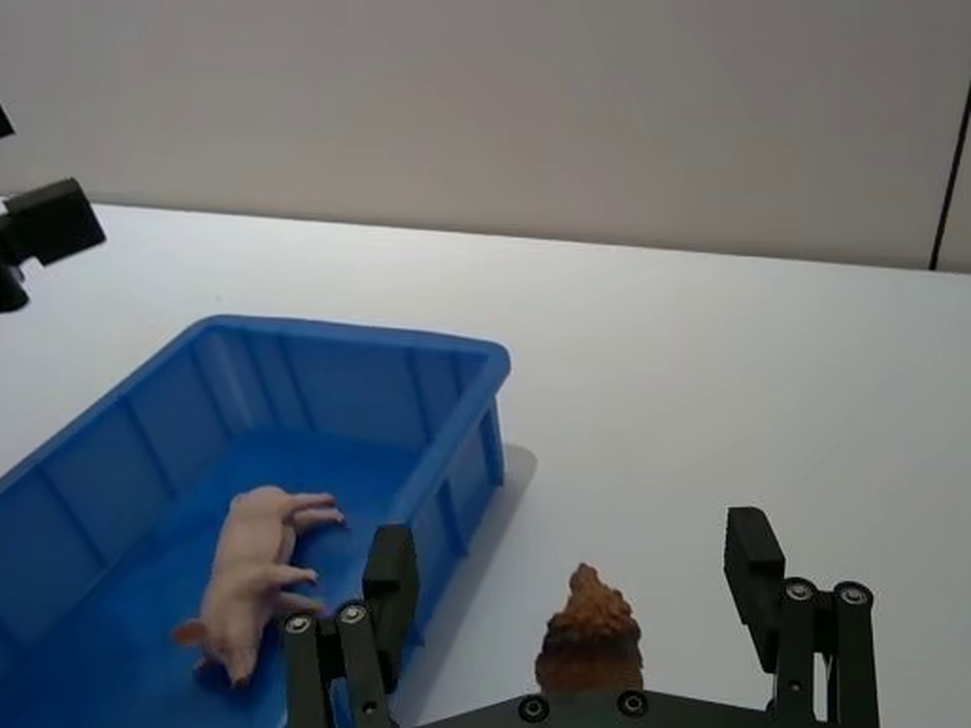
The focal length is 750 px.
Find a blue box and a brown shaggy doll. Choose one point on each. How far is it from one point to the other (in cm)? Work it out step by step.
Blue box: at (355, 393), depth ~ 38.7 cm
Brown shaggy doll: at (591, 636), depth ~ 22.5 cm
Gap across the image ~ 13.0 cm
Depth gap = 38.7 - 22.5 = 16.2 cm
Straight-line distance = sqrt(gap across the image**2 + depth gap**2) = sqrt(13.0**2 + 16.2**2) = 20.8 cm
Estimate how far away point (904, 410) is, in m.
0.399
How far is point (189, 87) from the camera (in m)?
0.639
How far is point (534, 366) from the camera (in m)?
0.459
